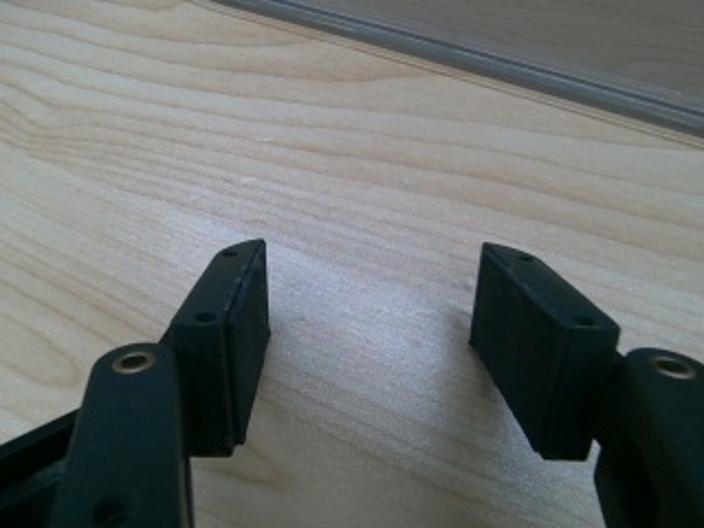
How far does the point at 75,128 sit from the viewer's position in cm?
13.9

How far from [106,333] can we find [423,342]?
0.074 meters

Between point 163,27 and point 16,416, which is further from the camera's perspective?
point 163,27

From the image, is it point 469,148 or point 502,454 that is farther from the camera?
point 469,148

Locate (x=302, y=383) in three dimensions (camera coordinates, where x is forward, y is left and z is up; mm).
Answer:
(106, 11, -27)

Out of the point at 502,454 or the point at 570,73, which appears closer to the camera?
the point at 502,454

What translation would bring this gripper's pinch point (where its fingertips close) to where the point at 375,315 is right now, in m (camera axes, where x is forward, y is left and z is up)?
(0.002, -0.001, -0.006)

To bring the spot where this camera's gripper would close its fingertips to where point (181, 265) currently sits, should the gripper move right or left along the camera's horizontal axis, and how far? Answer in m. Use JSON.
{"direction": "left", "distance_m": 0.048}

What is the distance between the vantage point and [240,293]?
0.252 feet

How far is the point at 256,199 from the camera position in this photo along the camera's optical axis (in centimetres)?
13.0

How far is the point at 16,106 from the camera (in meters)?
0.142

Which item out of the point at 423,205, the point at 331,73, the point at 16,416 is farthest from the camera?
the point at 331,73

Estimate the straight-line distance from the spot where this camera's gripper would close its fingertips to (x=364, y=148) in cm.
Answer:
4.8

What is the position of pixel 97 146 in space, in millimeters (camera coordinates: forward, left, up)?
(136, 74, 34)

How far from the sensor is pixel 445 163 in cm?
13.8

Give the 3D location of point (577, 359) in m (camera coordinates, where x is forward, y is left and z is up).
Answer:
(0.070, -0.032, -0.014)

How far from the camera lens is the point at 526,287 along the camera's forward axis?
80mm

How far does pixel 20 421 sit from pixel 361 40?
147 millimetres

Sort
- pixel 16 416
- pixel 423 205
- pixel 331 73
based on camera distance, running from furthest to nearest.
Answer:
pixel 331 73 → pixel 423 205 → pixel 16 416

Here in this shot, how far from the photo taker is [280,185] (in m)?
0.132

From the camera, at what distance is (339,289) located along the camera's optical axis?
0.118m

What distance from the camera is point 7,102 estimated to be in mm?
143

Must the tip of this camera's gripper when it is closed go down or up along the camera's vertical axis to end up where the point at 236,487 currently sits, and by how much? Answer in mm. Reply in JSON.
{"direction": "down", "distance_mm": 39}

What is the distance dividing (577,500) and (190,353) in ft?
0.270

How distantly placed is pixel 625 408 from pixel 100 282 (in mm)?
112

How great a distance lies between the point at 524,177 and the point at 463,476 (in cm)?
8.3

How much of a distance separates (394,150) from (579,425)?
0.091 metres
